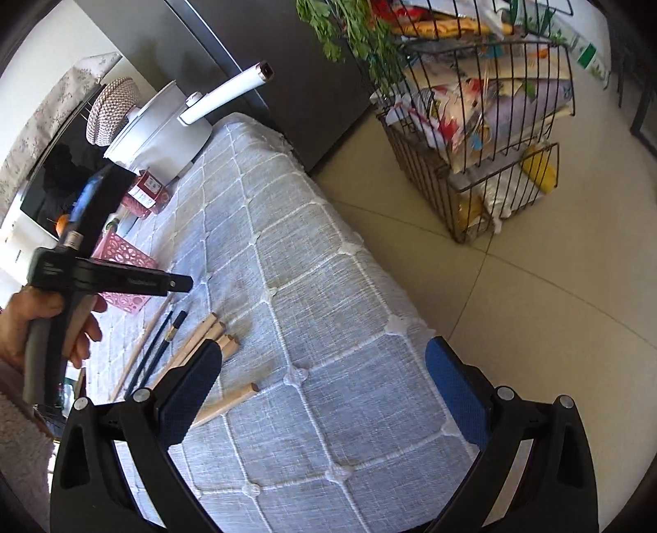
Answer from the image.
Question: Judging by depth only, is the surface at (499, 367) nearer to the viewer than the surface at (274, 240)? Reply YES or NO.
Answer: NO

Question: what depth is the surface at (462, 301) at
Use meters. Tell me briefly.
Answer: 0.435 metres.

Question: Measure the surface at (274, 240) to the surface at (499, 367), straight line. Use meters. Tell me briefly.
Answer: Close to 0.436 metres.

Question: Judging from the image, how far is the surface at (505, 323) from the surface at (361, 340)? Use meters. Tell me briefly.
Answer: Approximately 0.396 metres.

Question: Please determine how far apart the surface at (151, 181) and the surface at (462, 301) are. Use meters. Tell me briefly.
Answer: Roughly 0.650 metres.

